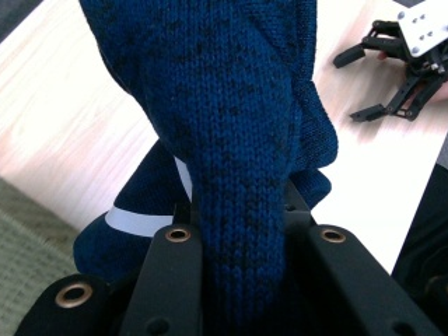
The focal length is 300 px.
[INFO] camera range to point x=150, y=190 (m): 0.145
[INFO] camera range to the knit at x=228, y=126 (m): 0.079
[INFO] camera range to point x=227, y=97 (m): 0.081
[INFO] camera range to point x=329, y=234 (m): 0.078
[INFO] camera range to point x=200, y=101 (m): 0.081
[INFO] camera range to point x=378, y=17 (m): 0.476
